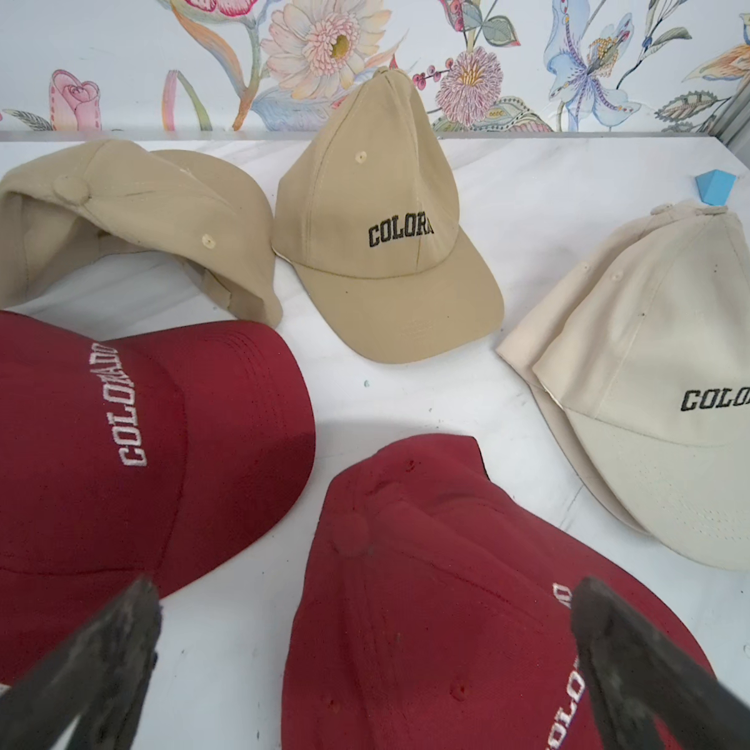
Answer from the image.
Query: In the image, which direction should the dark red cap located at (x=21, y=464) be nudged to increase its distance from the tan cap located at (x=396, y=277), right or left?
Result: left
Query: Taking x as the pixel column, increasing rightward, which object would argmin over x return: the tan cap located at (x=396, y=277) or the dark red cap located at (x=21, y=464)?
Result: the dark red cap
